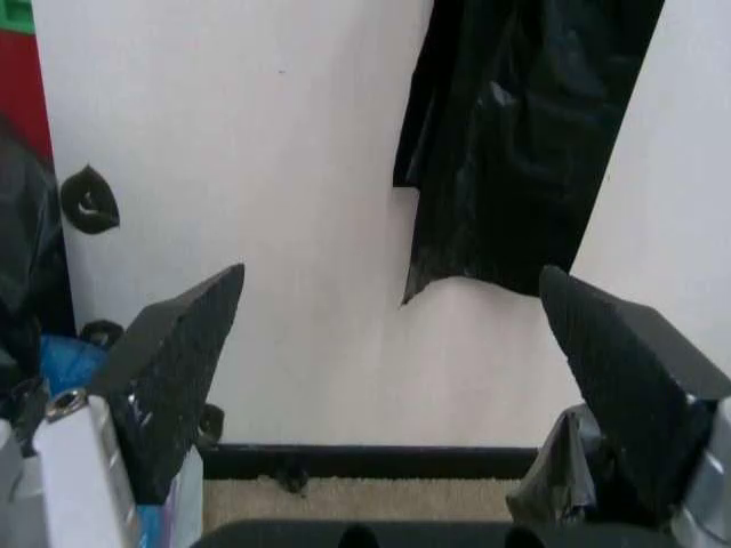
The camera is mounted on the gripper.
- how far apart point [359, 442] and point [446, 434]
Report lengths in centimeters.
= 15.9
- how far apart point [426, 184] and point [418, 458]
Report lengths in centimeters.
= 39.2
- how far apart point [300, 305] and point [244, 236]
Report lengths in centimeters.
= 11.1
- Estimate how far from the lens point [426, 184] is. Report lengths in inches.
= 18.6
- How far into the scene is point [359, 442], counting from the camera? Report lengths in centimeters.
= 65.5
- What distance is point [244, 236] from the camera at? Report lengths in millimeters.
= 517
